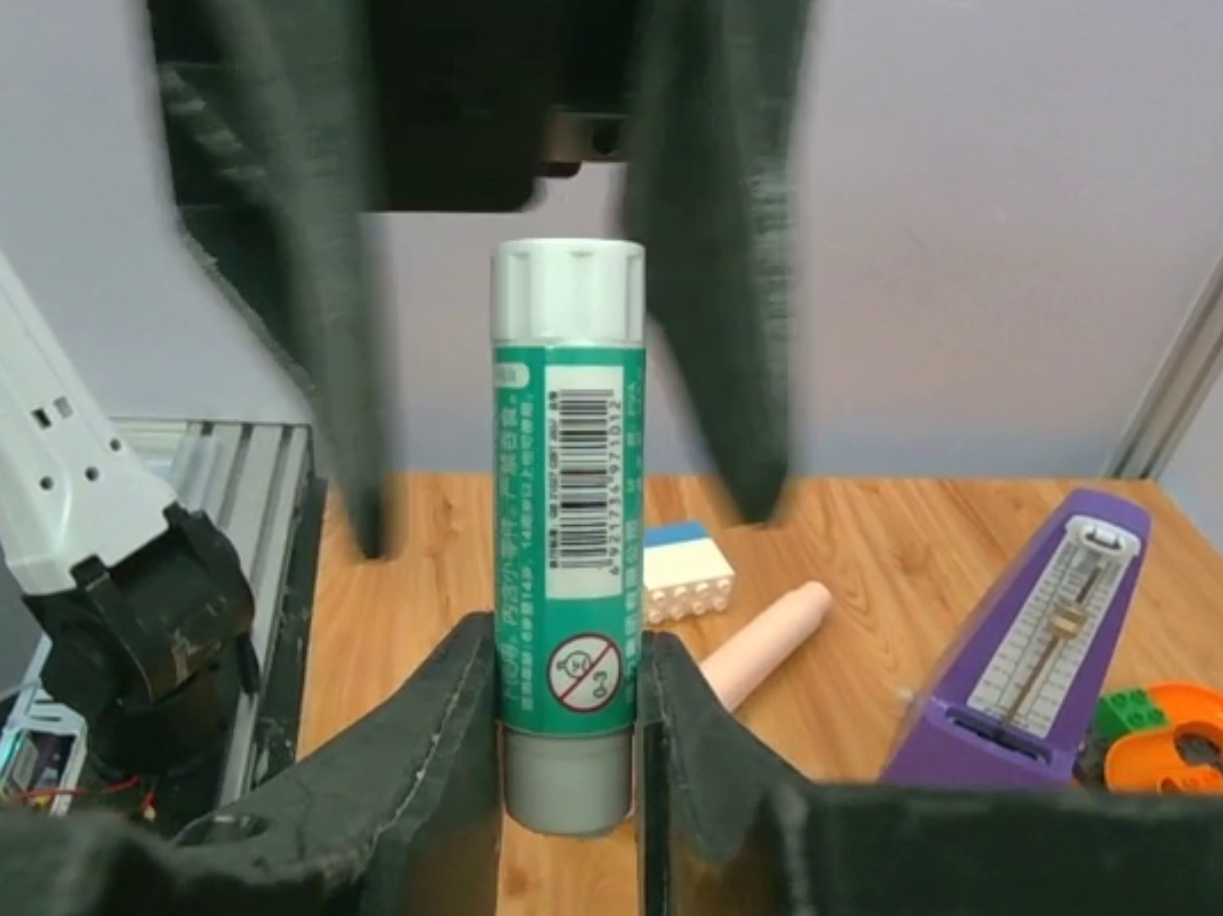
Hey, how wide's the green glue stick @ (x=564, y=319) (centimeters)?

~1.8cm.

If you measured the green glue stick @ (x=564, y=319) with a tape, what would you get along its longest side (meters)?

~0.072m.

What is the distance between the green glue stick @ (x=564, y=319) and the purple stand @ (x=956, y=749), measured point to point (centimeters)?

~47.8cm.

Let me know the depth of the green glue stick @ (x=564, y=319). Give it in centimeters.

~11.3cm.

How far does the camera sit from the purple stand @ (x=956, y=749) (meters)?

~0.528m.

